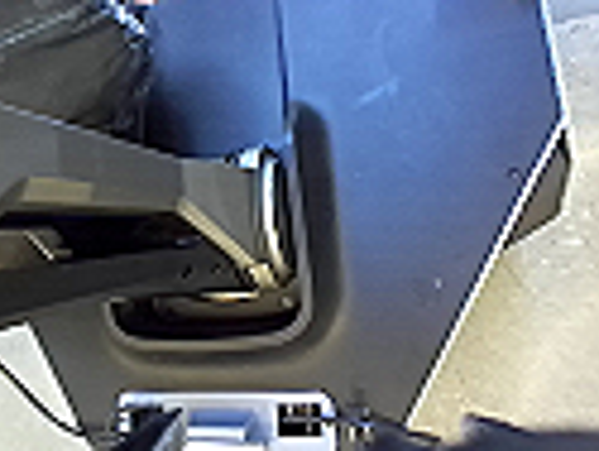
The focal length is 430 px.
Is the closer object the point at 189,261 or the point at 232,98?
the point at 189,261

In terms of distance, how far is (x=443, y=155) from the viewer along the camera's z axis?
383 millimetres

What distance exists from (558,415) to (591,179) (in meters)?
0.313

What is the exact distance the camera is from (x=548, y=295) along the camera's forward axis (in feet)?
1.950

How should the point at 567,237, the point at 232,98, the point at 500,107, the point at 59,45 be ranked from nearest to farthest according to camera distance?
the point at 59,45, the point at 500,107, the point at 232,98, the point at 567,237

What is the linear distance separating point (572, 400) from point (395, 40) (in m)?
0.519

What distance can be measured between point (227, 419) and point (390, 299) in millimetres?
172

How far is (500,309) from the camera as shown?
0.608 m

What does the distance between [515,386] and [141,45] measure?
2.035 ft

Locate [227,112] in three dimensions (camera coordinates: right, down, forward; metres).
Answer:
(-0.075, -0.117, 0.443)

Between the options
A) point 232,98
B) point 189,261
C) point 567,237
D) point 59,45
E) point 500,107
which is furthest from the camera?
point 567,237

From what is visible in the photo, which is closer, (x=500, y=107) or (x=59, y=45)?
(x=59, y=45)

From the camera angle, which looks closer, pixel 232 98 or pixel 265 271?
pixel 265 271

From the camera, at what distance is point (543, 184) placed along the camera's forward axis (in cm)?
38.4

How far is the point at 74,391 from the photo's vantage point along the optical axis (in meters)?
0.448

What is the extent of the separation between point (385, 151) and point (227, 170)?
159 mm

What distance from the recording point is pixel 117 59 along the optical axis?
352 millimetres

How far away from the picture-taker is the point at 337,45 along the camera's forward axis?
1.357ft

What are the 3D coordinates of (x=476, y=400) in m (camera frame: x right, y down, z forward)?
(0.245, 0.244, 0.621)

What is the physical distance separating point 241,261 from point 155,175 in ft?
0.322

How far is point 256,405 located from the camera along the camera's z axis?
371mm

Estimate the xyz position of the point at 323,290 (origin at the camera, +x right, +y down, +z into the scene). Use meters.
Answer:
(0.020, 0.056, 0.378)

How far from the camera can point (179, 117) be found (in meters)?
0.467
